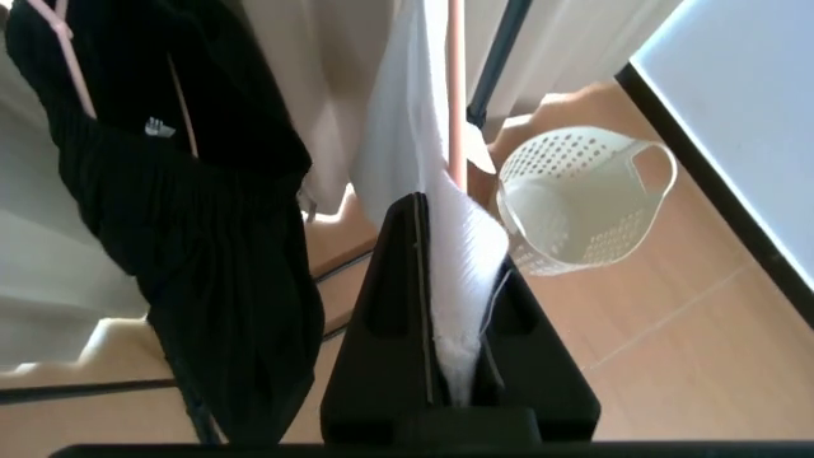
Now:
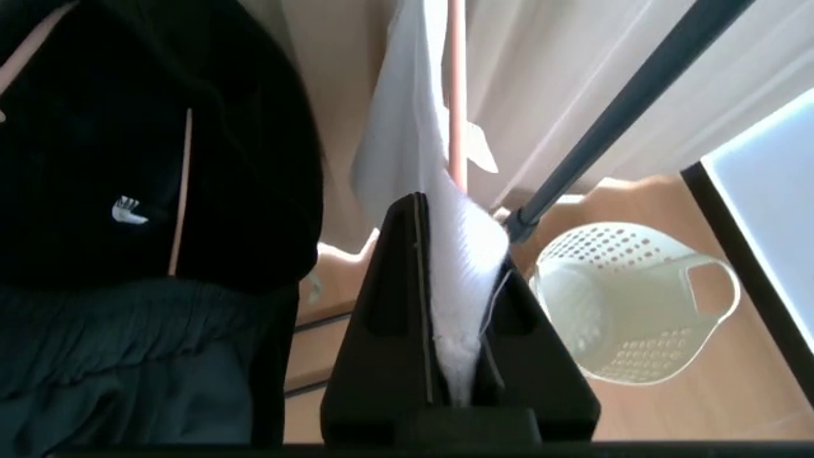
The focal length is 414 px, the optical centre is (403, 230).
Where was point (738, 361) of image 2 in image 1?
[689, 232]
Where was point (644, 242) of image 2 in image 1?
[591, 142]
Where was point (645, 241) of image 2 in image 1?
[591, 140]
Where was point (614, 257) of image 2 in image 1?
[569, 163]
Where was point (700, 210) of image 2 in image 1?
[636, 106]
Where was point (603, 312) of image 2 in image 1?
[568, 215]
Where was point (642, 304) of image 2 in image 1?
[600, 199]
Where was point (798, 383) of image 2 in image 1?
[738, 238]
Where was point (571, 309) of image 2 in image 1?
[540, 219]
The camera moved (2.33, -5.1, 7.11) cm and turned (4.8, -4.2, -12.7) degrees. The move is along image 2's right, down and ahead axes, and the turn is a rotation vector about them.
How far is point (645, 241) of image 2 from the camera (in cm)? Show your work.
Match in image 1: (591, 140)
Lens distortion: small
Corrected for the turn = (591, 140) rotated by (-4.8, 4.2, 12.7) degrees = (639, 221)
Disparity in y = 221 - 241 = -20 px
Pixels from centre = 221 - 230 = -9 px
Depth = (focal length * move down - pixels from centre * move ahead) / disparity = (414 * (-5.1) - (-9) * 7.11) / (-20) = (-2111.4 - (-63.99)) / (-20) = -2047.41 / (-20) = 102.4 cm
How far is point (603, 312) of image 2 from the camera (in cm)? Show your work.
Match in image 1: (568, 215)
Lens distortion: small
Corrected for the turn = (568, 215) rotated by (-4.8, 4.2, 12.7) degrees = (600, 291)
Disparity in y = 291 - 312 = -21 px
Pixels from centre = 291 - 230 = 61 px
Depth = (focal length * move down - pixels from centre * move ahead) / disparity = (414 * (-5.1) - 61 * 7.11) / (-21) = (-2111.4 - 433.71) / (-21) = -2545.11 / (-21) = 121.2 cm
